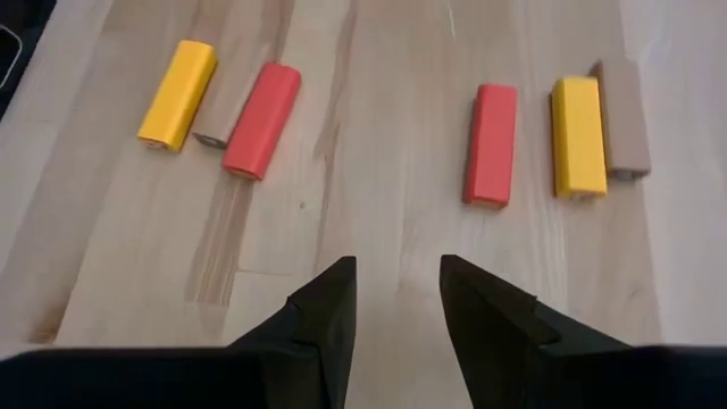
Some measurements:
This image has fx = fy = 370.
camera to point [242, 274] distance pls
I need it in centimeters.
21.2 centimeters
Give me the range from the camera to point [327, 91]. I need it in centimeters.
24.6 centimeters
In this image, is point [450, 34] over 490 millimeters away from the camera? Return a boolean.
false
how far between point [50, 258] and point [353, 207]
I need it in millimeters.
186 millimeters
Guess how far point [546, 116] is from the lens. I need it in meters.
0.234 meters
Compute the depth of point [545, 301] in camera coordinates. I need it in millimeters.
201 millimeters
